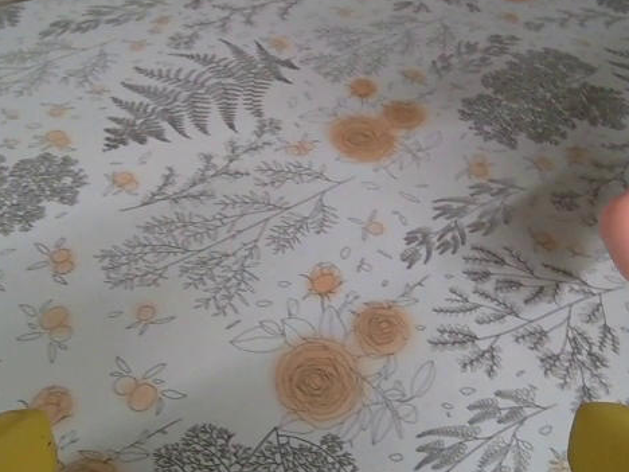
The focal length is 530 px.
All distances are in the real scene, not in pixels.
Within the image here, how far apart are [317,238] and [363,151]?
8.1cm

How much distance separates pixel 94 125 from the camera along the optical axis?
1.092 feet

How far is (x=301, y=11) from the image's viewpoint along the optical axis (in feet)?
1.47

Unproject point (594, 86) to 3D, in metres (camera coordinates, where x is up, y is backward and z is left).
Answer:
(0.118, -0.416, -0.221)

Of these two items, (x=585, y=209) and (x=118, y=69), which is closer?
(x=585, y=209)

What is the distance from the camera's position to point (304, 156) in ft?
1.09

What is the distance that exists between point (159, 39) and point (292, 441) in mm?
319

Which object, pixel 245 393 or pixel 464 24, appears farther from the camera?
pixel 464 24

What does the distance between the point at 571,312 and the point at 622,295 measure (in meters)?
0.04

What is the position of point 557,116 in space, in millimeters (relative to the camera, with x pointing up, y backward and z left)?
(87, -386, -177)

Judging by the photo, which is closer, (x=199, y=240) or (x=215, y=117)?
(x=199, y=240)

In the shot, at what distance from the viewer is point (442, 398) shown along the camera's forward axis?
0.24m

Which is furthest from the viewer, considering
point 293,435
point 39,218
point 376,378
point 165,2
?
point 165,2

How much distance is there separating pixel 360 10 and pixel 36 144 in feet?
0.96

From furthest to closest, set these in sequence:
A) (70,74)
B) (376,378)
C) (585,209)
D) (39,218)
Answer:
(70,74)
(585,209)
(39,218)
(376,378)

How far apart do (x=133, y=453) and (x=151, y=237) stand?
11.3cm

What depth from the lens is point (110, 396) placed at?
225 millimetres

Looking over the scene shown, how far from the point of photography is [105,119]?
337 mm

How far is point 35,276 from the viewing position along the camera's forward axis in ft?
0.85

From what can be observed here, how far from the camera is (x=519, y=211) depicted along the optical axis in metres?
0.32

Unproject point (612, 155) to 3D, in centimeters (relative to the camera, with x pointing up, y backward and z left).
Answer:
(5.5, -36.3, -20.5)

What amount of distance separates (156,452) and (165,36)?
1.034 ft

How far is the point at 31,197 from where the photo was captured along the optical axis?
290mm
